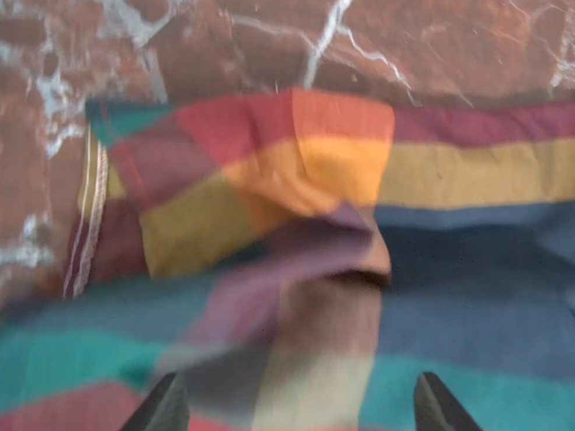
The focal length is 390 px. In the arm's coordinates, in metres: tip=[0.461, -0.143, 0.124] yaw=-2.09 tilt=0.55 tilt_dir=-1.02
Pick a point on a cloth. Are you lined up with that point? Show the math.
Cloth: at (317, 246)
Spot straight below the gripper: (243, 297)
Offset right in the picture ≈ 0.032 m
Offset up in the picture ≈ 0.021 m
Picture right, in the arm's axes = (cos(yaw), sin(yaw)) = (cos(-2.09), sin(-2.09)) = (-0.496, -0.868)
Picture up, in the arm's axes = (-sin(yaw), cos(yaw)) = (0.868, -0.496)
Move = offset right * picture right + offset up * picture up = 0.032 * (-0.496, -0.868) + 0.021 * (0.868, -0.496) = (0.002, -0.038) m
Goal = tip + move = (0.461, -0.143) + (0.002, -0.038) = (0.463, -0.181) m
Length of the move = sqrt(0.002^2 + (-0.038)^2) = 0.038 m
Lined up (within 0.02 m)? 0.038 >= 0.02, so no
